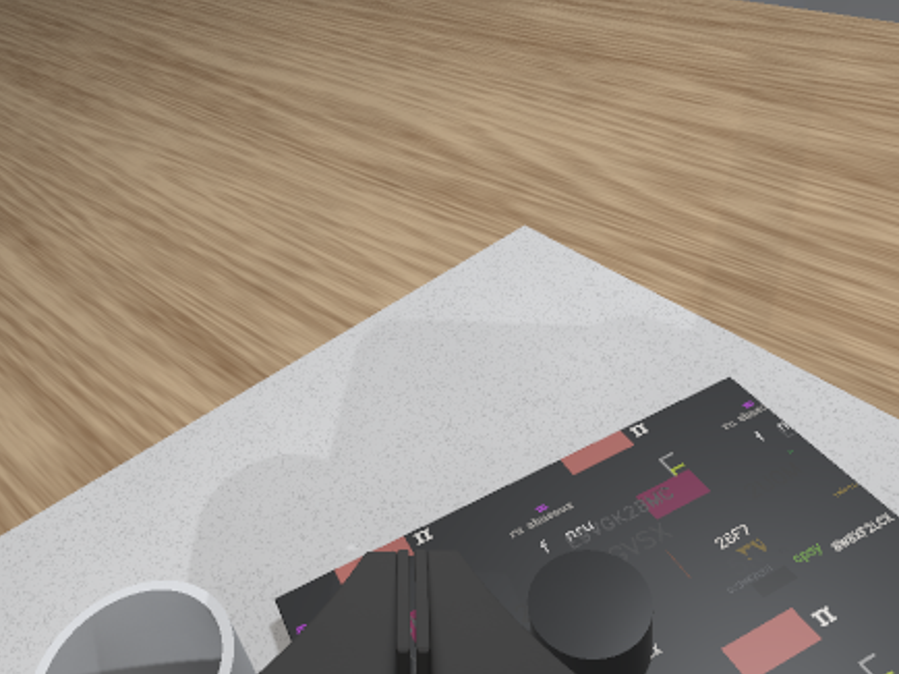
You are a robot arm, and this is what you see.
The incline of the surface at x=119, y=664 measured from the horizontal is 89 degrees.
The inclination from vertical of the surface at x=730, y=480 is 90 degrees.
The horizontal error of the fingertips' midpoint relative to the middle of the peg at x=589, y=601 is 0.060 metres.
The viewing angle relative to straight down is 50 degrees.
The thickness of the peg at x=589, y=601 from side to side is 0.035 metres.
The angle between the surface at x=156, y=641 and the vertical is 1 degree.
